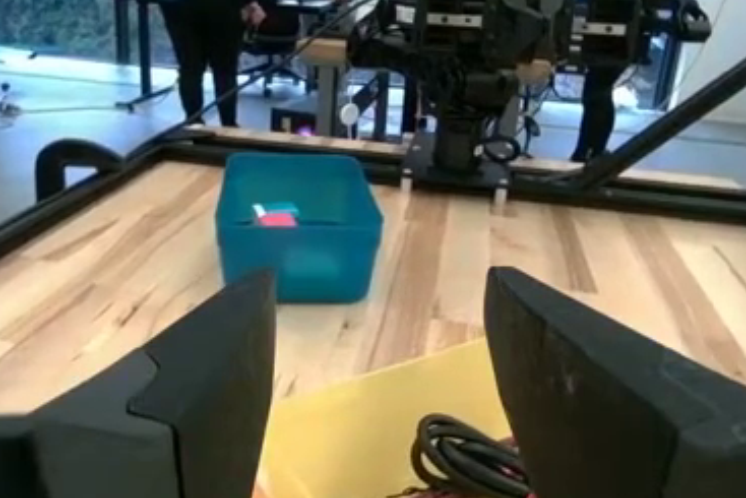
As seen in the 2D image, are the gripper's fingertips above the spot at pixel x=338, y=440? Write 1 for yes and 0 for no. 1.
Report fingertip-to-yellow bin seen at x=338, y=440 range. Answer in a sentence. The Euclidean distance from the gripper fingertips to the yellow bin seen at x=338, y=440 is 218 millimetres.
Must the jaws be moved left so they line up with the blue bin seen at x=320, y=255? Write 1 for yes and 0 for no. 1
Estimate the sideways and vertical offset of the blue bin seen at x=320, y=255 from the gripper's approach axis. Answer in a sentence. In the gripper's own frame, pointing the fingers straight at the blue bin seen at x=320, y=255 calls for a shift of 17 millimetres to the left and 164 millimetres down.
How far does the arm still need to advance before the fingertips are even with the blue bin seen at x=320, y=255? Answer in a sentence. The along-axis distance from the fingertips to the blue bin seen at x=320, y=255 works out to 350 millimetres.
